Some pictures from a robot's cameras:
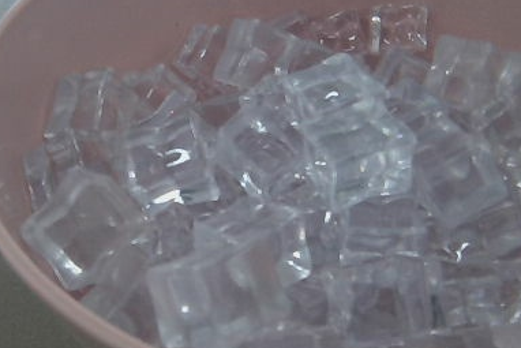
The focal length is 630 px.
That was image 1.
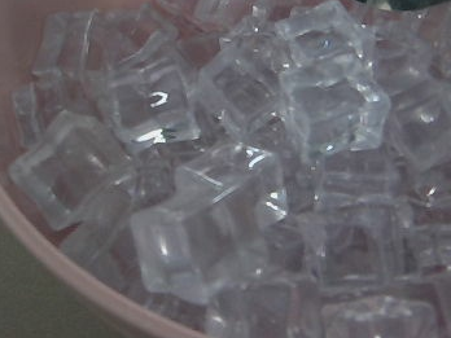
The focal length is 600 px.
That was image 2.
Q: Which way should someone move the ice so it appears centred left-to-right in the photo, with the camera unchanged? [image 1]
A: right
